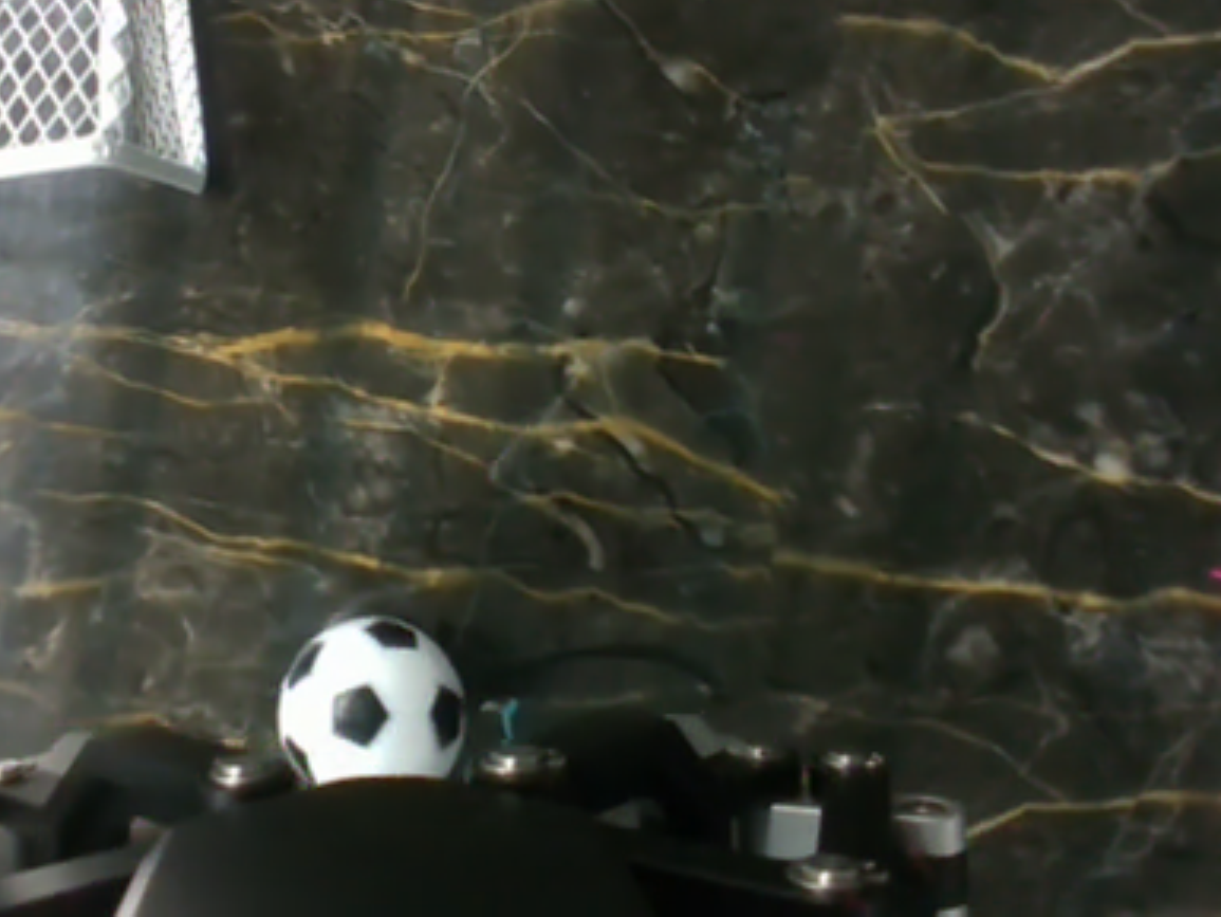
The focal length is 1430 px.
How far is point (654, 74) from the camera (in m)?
0.287
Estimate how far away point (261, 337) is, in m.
0.297
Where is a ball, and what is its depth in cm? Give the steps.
Position in the image: (372, 699)
Edges: (281, 703), (462, 693)
Size in pixels = √((462 − 281)² + (703 − 693)²) = 181 px
Physical size ≈ 3.4 cm
Depth = focal length × physical size / size in pixels = 1430 × 3.4 / 181 = 26.9 cm
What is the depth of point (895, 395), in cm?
28.1
